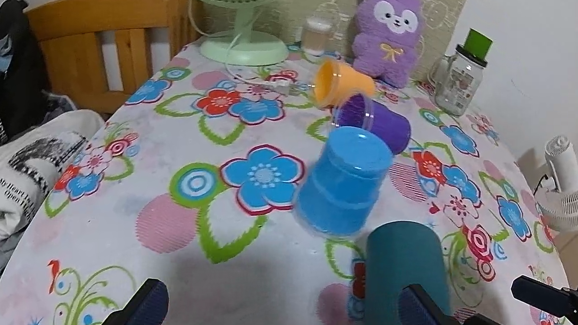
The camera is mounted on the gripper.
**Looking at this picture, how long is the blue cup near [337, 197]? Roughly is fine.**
0.09 m, roughly.

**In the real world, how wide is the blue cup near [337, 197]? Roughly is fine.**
Around 0.06 m, I'd say.

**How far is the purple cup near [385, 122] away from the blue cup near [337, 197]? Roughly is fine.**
~0.13 m

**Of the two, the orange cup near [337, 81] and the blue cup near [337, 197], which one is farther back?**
The orange cup sits farther back.

